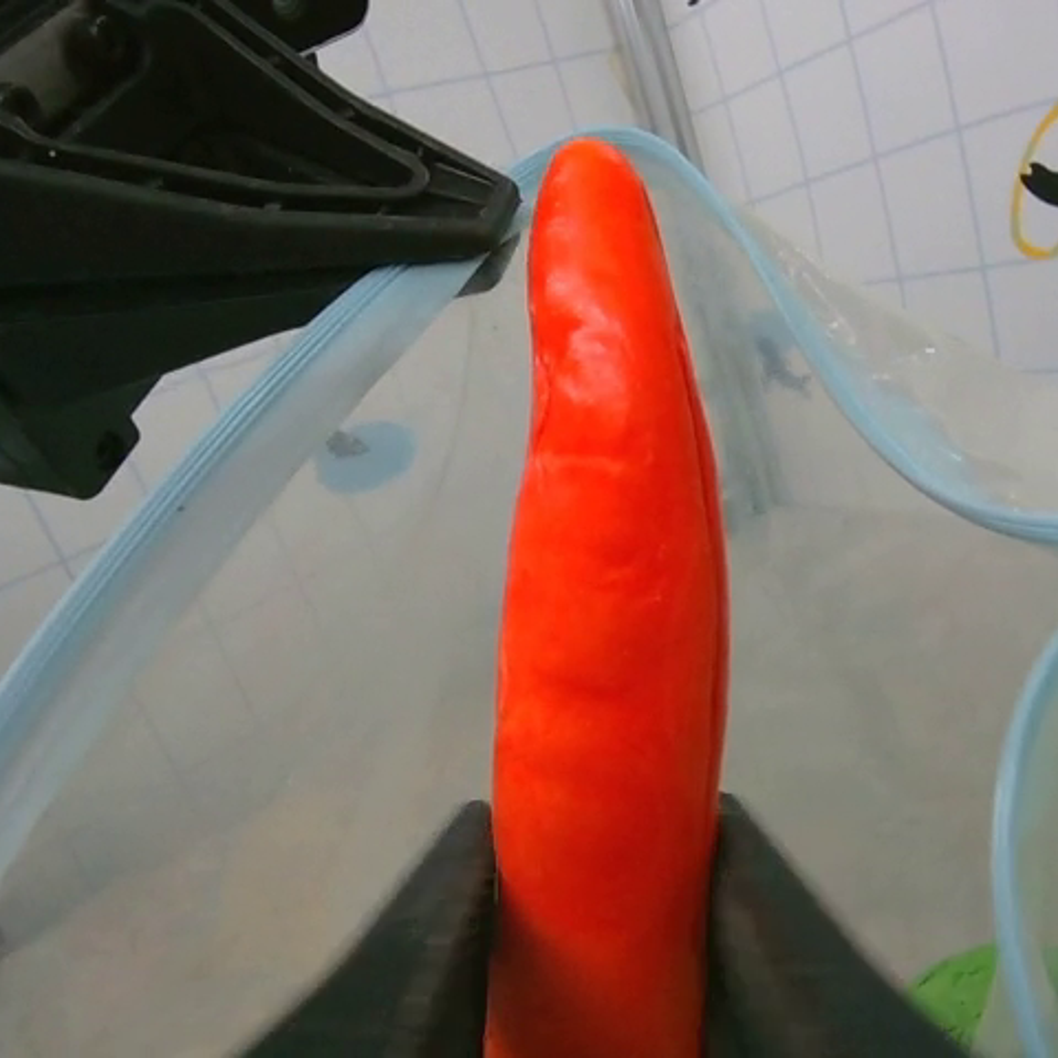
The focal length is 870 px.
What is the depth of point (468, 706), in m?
0.651
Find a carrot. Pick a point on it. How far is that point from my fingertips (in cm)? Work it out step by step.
Where the fingertips would meet: pixel (599, 845), depth ≈ 9.5 cm
Carrot: pixel (607, 552), depth ≈ 7.4 cm
Ahead = object depth - fingertip depth = 7.4 - 9.5 = -2.1 cm
Right of the fingertips ≈ 0.0 cm
Down from the fingertips ≈ -3.3 cm
Straight-line distance = √(ahead² + right² + down²) = √((-2.1)² + 0.0² + (-3.3)²) = 3.9 cm
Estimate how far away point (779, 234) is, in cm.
76.3
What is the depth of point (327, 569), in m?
0.674
